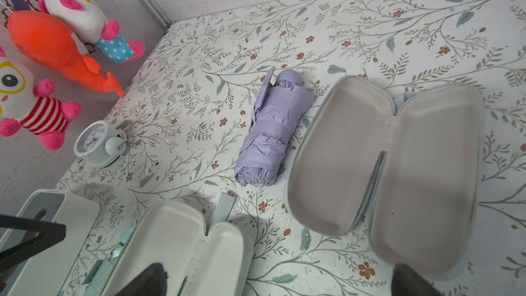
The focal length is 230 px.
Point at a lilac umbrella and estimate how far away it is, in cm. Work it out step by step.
Pixel: (283, 103)
Edges: (253, 184), (295, 71)
Size in the image = √((295 - 253)² + (184 - 71)²) = 121 px
True size ≈ 16.6 cm
Distance from the camera = focal length × true size / size in the image = 230 × 16.6 / 121 = 31.6 cm
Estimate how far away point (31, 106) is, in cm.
48.3
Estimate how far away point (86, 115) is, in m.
0.597
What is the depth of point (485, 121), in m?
0.250
